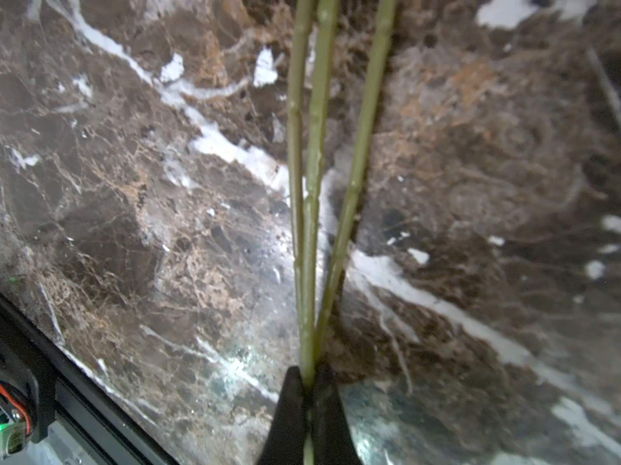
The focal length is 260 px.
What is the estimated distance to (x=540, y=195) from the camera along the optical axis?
6.3 centimetres

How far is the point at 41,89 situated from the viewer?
0.13m

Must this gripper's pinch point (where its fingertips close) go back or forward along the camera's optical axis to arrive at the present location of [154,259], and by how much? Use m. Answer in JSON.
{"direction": "forward", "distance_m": 0.025}

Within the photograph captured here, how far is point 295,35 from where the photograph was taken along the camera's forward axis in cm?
7.6

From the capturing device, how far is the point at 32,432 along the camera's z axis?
17.8cm

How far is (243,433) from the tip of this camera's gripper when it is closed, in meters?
0.05

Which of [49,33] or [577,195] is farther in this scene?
[49,33]

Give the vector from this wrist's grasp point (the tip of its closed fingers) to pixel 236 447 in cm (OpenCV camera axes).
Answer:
(-3.6, 4.6, 3.0)

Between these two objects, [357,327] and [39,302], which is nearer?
[357,327]

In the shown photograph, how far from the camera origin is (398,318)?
82mm

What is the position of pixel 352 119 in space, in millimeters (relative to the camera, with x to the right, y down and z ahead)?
(12, -31, 76)

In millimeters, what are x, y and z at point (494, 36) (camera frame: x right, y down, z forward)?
(43, -43, 61)

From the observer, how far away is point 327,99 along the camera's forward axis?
0.254 feet

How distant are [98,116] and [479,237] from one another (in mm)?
155

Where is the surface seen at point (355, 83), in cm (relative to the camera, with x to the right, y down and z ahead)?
(1.3, -3.9, 7.4)

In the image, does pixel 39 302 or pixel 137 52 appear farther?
pixel 39 302

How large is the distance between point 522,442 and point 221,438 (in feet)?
0.40

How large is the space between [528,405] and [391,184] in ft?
0.23

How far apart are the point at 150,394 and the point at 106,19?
168 millimetres

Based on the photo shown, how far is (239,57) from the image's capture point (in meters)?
0.09

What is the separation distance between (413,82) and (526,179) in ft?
0.12

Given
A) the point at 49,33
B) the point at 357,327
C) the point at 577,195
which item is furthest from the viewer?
the point at 49,33

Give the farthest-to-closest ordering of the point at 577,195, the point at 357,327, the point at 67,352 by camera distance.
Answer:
1. the point at 67,352
2. the point at 357,327
3. the point at 577,195

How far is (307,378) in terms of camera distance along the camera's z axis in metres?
0.09

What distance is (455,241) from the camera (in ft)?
0.24

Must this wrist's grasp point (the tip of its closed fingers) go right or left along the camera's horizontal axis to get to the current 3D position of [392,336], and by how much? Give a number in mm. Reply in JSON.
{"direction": "right", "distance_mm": 26}

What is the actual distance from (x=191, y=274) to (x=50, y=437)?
20.2cm
